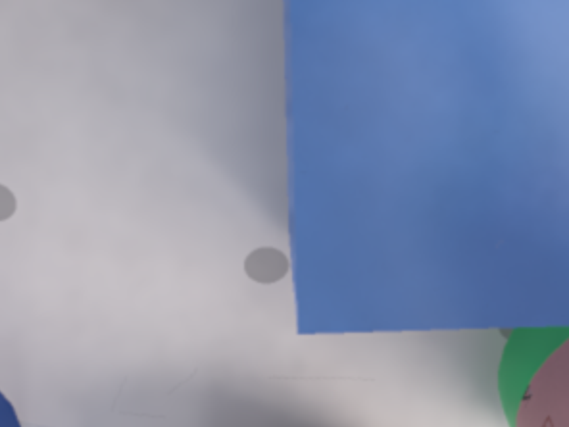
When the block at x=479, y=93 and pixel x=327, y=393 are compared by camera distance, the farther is pixel x=327, y=393.
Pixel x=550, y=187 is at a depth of 0.148 m.
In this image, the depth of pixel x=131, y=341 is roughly 0.202 m.
